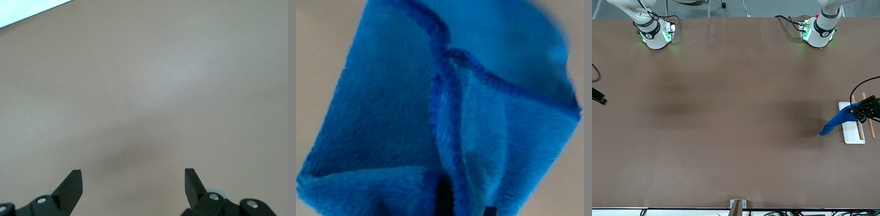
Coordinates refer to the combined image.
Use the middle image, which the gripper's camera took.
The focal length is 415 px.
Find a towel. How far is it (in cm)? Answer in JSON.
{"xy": [444, 119], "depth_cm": 19.4}
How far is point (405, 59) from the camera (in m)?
0.232
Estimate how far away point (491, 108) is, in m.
0.221
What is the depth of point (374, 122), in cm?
20.9
